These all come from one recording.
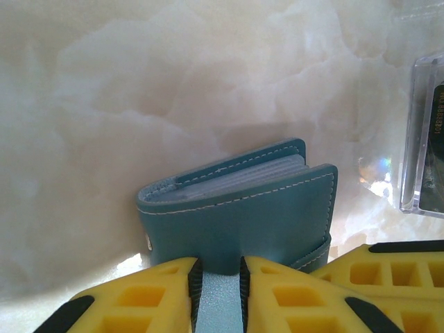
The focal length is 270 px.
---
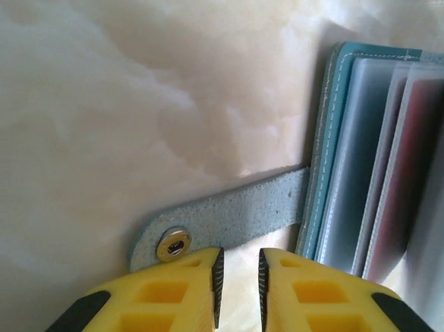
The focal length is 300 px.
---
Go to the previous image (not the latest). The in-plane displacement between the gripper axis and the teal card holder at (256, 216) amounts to 13 mm to the right and 17 mm up.
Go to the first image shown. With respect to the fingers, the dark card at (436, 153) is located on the right.
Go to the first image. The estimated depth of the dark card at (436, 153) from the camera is 168 mm.
